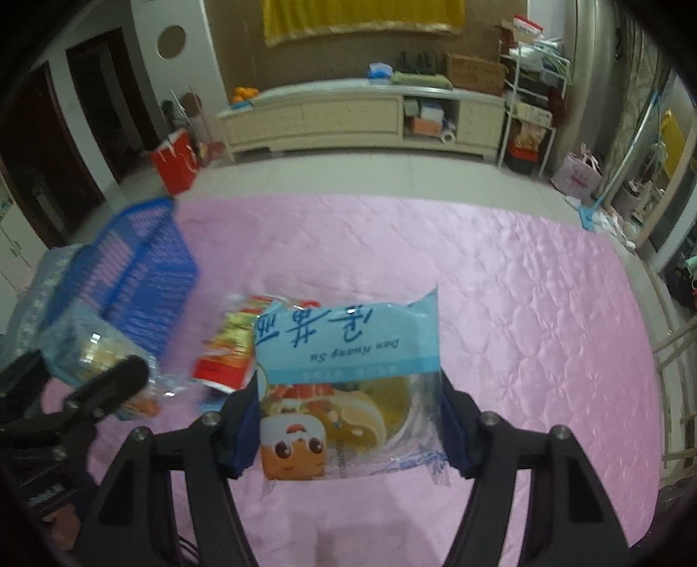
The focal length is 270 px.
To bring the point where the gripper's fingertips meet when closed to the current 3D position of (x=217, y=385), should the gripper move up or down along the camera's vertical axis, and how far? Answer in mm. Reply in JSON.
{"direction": "down", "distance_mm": 47}

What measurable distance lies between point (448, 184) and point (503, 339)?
3.400 feet

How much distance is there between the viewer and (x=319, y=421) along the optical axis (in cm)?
8.6

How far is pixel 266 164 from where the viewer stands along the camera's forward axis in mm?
1340

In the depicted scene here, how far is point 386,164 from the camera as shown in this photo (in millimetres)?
1214

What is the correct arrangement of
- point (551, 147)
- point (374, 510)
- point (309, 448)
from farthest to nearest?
point (551, 147)
point (374, 510)
point (309, 448)

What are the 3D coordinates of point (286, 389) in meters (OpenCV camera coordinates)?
(-0.022, 0.033, 0.090)

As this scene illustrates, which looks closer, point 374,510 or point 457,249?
point 374,510

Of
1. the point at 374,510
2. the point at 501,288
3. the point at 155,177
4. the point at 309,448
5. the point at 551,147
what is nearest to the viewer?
the point at 309,448

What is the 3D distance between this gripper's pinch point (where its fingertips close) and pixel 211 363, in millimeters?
174

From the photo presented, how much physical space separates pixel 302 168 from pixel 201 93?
1063mm

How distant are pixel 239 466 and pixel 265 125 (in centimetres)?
159.8

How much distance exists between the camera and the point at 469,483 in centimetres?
18.7

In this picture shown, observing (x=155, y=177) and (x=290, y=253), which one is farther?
(x=155, y=177)

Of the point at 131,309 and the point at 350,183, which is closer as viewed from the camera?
the point at 131,309

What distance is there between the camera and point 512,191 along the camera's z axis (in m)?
1.058

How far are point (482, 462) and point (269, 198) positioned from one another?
1.580 feet

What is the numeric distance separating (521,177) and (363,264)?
4.420 feet

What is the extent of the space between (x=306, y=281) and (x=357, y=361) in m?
0.255

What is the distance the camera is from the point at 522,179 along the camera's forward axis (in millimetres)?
1118

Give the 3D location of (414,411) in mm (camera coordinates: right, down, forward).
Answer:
(23, 41, 88)

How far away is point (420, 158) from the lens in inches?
48.42

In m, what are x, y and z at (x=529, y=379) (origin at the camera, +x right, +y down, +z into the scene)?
(0.198, 0.091, 0.234)

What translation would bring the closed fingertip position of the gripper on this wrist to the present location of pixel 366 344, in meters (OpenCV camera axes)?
(0.005, -0.019, -0.036)

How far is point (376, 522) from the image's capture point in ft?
0.585

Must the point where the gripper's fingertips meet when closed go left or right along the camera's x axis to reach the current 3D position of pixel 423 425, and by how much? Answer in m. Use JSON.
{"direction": "right", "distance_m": 0.026}

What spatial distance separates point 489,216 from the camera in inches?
14.77
